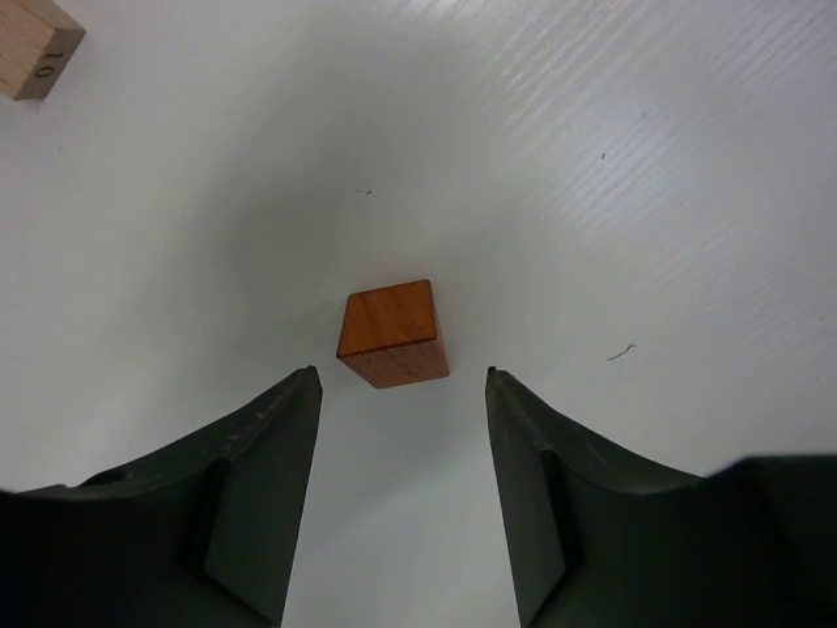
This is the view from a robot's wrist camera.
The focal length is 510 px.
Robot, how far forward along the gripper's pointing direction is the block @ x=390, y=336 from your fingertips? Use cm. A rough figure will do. Estimated 1 cm.
